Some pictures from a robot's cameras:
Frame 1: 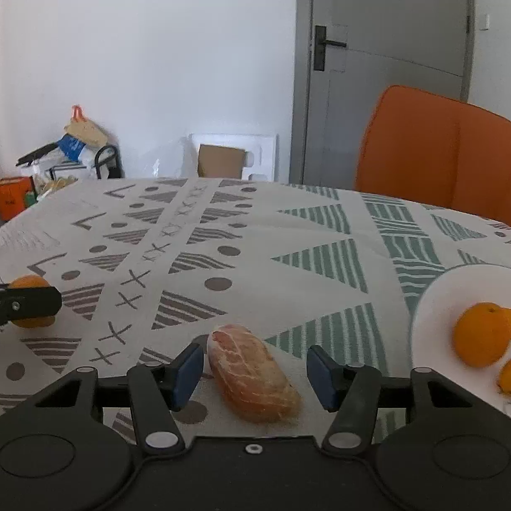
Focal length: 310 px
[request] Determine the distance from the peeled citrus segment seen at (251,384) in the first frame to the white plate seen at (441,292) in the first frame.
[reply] about 5.1 inches
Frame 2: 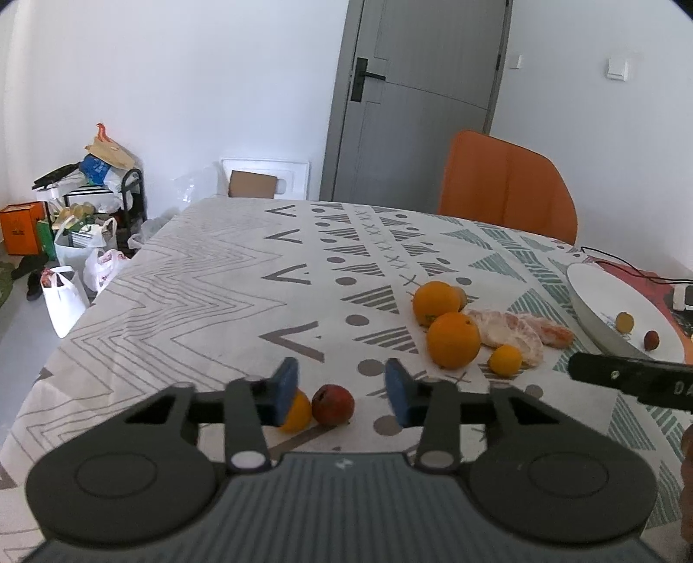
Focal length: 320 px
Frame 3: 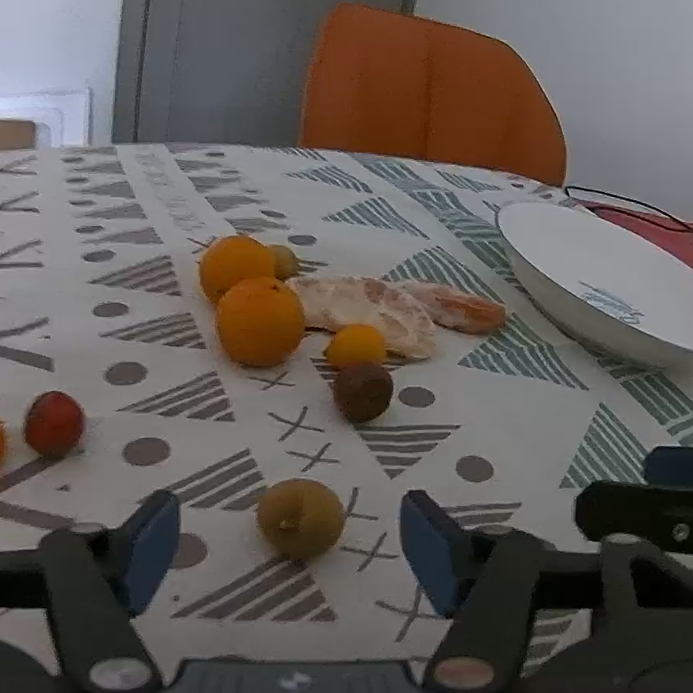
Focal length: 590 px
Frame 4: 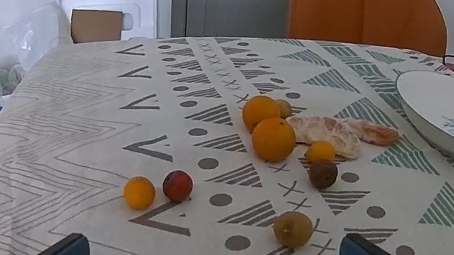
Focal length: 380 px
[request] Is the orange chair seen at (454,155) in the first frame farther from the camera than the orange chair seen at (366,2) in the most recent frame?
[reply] nope
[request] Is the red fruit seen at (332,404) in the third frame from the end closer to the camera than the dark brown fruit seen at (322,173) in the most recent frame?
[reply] yep
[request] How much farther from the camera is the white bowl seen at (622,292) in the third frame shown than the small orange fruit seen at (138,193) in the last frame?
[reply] 4.9 inches
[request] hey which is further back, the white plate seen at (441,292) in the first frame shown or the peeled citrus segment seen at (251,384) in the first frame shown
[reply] the white plate
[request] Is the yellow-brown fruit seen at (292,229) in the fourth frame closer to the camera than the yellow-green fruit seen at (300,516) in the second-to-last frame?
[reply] nope
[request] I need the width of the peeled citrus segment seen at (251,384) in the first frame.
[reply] about 1.3 inches
